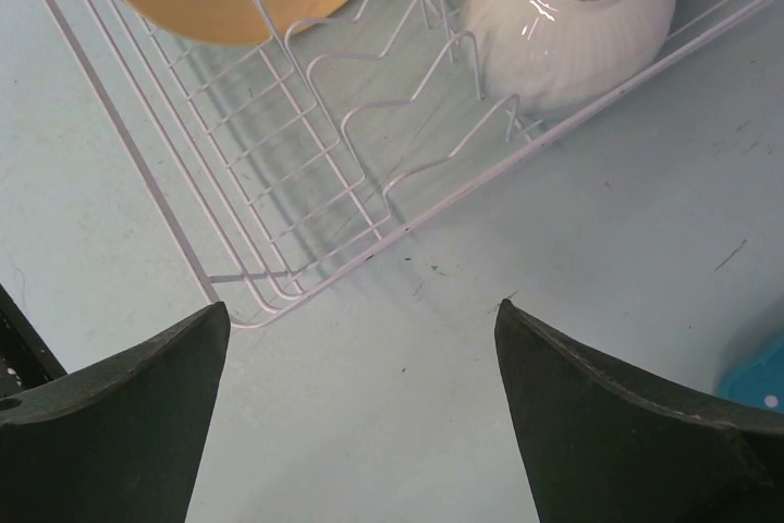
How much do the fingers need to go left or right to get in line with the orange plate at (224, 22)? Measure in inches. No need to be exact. The off-center distance of the orange plate at (224, 22) from the gripper centerline is 3 inches left.
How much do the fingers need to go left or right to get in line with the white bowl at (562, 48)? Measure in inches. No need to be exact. The off-center distance of the white bowl at (562, 48) from the gripper centerline is 4 inches right.
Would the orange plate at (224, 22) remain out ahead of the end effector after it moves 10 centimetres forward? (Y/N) Y
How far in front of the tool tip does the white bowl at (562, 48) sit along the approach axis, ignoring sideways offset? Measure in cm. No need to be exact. The forward distance from the fingertips along the gripper's axis to the white bowl at (562, 48) is 15 centimetres.
